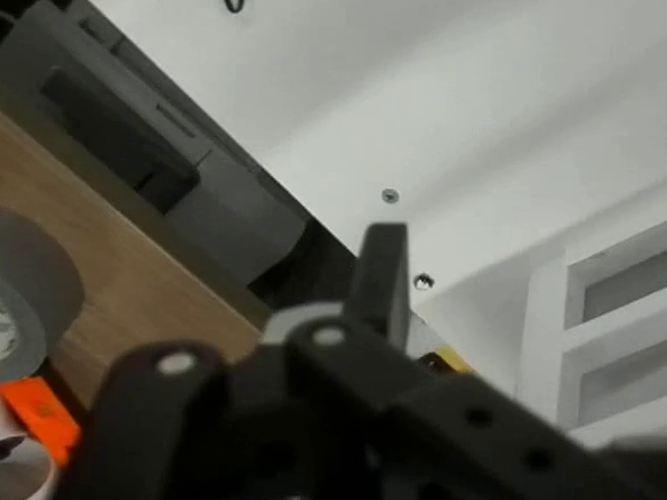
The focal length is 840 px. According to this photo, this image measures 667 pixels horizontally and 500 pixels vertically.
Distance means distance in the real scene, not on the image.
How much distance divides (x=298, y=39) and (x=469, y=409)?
0.28 meters

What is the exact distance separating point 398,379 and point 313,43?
0.27 meters

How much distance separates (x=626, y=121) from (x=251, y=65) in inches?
6.33

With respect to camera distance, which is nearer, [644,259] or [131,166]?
[644,259]

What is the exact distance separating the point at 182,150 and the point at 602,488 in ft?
3.23

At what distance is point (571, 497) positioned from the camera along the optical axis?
0.08 metres

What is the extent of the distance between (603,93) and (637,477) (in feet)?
0.88

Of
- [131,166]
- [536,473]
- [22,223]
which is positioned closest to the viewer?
[536,473]

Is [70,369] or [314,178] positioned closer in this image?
[314,178]

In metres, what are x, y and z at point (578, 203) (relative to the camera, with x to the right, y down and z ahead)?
(0.107, -0.020, 0.355)

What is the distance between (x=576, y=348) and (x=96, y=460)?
0.804 feet

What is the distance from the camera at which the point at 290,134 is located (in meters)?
0.38

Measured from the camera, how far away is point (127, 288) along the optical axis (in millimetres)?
529

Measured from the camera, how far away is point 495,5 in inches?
12.53

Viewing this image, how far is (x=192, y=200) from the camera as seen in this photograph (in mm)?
1056

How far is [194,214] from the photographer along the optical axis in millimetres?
1064

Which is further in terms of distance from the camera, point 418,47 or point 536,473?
point 418,47

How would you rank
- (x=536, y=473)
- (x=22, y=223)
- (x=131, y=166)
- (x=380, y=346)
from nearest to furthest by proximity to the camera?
(x=536, y=473) < (x=380, y=346) < (x=22, y=223) < (x=131, y=166)

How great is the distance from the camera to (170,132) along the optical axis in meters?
1.03

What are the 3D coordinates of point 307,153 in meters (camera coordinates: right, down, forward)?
(-0.011, -0.044, 0.383)

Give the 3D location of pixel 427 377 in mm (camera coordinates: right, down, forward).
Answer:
(11, 15, 100)

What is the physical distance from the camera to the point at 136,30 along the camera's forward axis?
0.37 m

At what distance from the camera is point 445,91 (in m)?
0.35
